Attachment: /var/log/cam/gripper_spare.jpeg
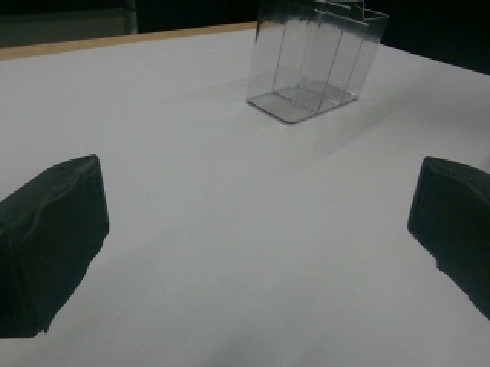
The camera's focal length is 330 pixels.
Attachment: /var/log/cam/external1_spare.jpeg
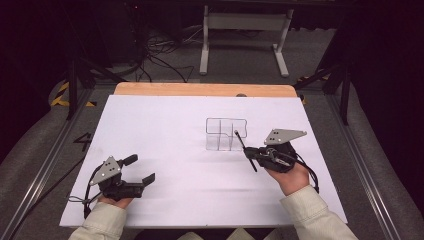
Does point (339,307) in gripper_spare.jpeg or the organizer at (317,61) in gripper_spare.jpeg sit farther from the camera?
Checking point (339,307) in gripper_spare.jpeg against the organizer at (317,61) in gripper_spare.jpeg, the farther from the camera turns out to be the organizer at (317,61) in gripper_spare.jpeg.
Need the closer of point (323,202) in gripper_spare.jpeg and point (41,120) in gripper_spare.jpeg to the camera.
Of point (323,202) in gripper_spare.jpeg and point (41,120) in gripper_spare.jpeg, the camera is closer to point (323,202) in gripper_spare.jpeg.
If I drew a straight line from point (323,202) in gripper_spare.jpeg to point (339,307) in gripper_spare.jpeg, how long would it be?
Point (339,307) in gripper_spare.jpeg lies at a distance from point (323,202) in gripper_spare.jpeg of about 7.9 cm.
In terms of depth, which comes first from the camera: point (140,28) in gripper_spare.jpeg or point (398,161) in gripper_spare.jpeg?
Of point (398,161) in gripper_spare.jpeg and point (140,28) in gripper_spare.jpeg, the one nearer the lens is point (398,161) in gripper_spare.jpeg.
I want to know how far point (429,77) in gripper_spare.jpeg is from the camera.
Seen from the camera, point (429,77) in gripper_spare.jpeg lies at a depth of 47.9 cm.
